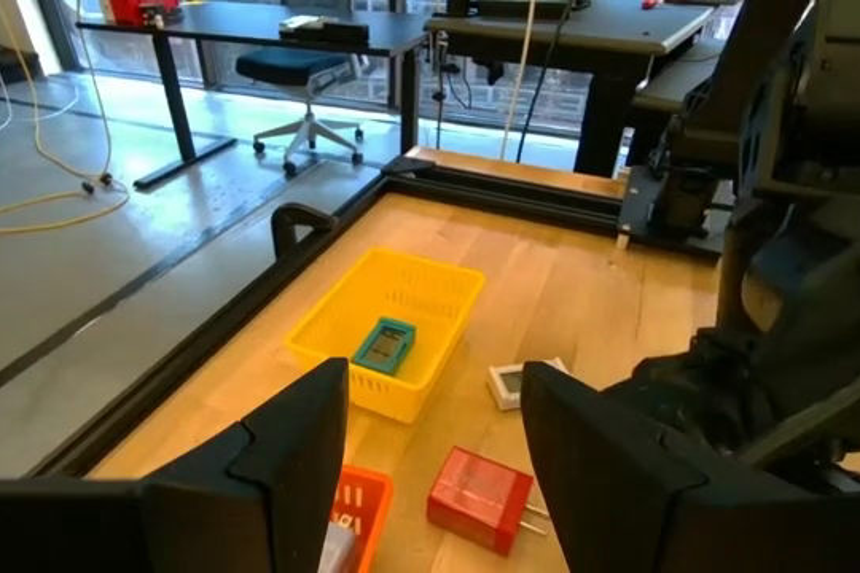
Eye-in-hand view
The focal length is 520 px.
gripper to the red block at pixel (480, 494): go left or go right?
Right
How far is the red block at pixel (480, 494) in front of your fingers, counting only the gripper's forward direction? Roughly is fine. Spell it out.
Sixteen centimetres
